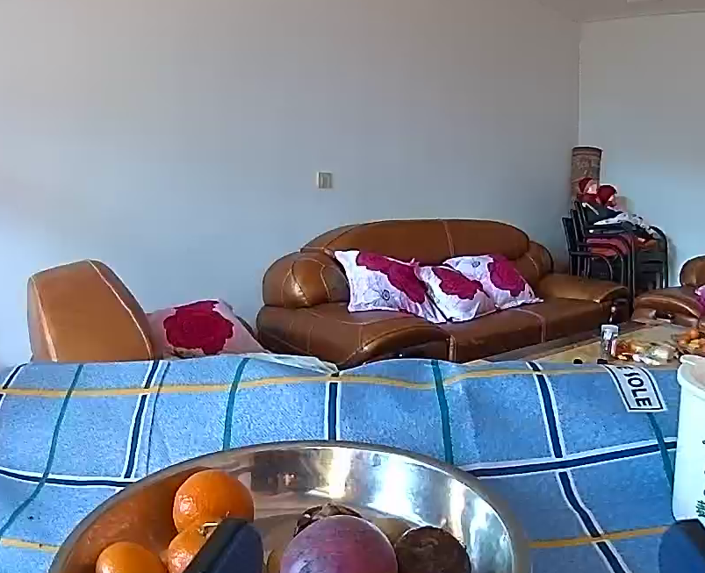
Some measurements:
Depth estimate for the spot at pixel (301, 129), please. The spot at pixel (301, 129) sits about 290 centimetres away.
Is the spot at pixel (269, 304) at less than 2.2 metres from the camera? no
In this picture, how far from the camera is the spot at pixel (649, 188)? The spot at pixel (649, 188) sits about 385 centimetres away.
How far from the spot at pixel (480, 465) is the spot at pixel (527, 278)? Roughly 322 centimetres in a straight line.
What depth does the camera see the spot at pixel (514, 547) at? Depth: 21 centimetres.
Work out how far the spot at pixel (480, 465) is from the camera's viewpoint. That's 34 centimetres.
